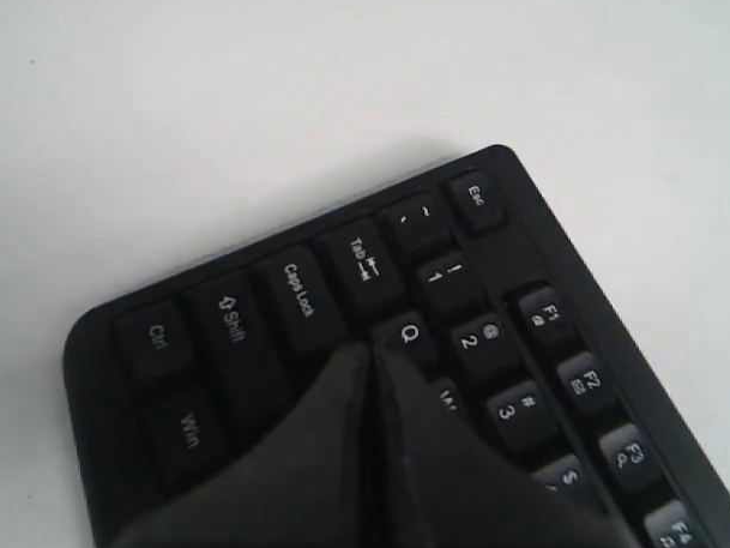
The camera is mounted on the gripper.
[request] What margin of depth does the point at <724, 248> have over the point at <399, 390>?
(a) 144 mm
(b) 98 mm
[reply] b
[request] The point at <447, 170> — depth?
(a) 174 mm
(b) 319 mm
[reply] a
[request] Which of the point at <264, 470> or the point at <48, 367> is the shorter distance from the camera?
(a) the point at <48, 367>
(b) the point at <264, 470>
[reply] b
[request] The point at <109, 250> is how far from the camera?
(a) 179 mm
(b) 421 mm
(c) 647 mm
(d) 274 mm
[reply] a
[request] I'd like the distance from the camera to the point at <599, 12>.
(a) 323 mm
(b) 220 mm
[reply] b
